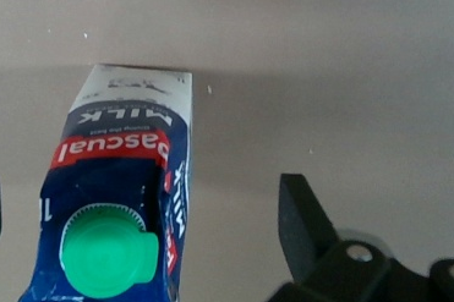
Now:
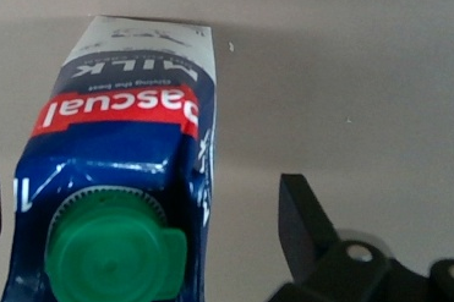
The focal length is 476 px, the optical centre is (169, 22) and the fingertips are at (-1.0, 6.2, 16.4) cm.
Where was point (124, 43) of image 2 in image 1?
[117, 93]
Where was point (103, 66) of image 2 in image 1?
[101, 114]
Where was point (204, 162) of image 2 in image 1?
[180, 186]
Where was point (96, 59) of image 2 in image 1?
[95, 108]
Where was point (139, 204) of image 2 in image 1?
[125, 216]
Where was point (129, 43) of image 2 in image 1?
[121, 93]
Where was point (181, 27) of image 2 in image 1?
[166, 75]
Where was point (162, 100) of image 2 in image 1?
[142, 142]
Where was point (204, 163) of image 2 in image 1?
[180, 187]
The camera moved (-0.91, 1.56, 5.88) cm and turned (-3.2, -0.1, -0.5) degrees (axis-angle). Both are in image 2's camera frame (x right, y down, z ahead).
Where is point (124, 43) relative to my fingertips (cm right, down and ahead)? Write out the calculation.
In image 1: (117, 93)
Lens distortion: small
Corrected for the turn = (117, 93) rotated by (3.2, 0.1, 0.5) degrees = (118, 66)
Disparity in y = 66 - 43 = 23 px
Pixels from centre = 66 - 22 = 44 px
Depth = (focal length × move down - pixels from centre × move ahead) / disparity = (476 × 1.56 - 44 × 5.88) / 23 = (742.56 - 258.72) / 23 = 483.84 / 23 = 21.0 cm
Right of the camera = (x - centre x) × depth / focal length = (124 - 169) × 21.0 / 476 = -2.0 cm
Down from the camera = (y - centre y) × depth / focal length = (43 - 22) × 21.0 / 476 = 0.9 cm
From the fingertips = (right, down, depth) - fingertips = (-2.0, 0.9, 21.0) - (-1.0, 6.2, 16.4) = (-1.0, -5.3, 4.6) cm
Would closing now pinch that exact spot? no
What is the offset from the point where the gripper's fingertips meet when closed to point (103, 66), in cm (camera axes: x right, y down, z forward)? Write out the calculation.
In image 1: (101, 114)
Lens distortion: small
Corrected for the turn = (101, 114) rotated by (3.2, 0.1, 0.5) degrees = (102, 86)
Disparity in y = 86 - 66 = 20 px
Pixels from centre = 86 - 22 = 64 px
Depth = (focal length × move down - pixels from centre × move ahead) / disparity = (476 × 1.56 - 64 × 5.88) / 20 = (742.56 - 376.32) / 20 = 366.24 / 20 = 18.3 cm
Right of the camera = (x - centre x) × depth / focal length = (103 - 169) × 18.3 / 476 = -2.5 cm
Down from the camera = (y - centre y) × depth / focal length = (66 - 22) × 18.3 / 476 = 1.7 cm
From the fingertips = (right, down, depth) - fingertips = (-2.5, 1.7, 18.3) - (-1.0, 6.2, 16.4) = (-1.5, -4.5, 1.9) cm
Would closing now pinch that exact spot? no
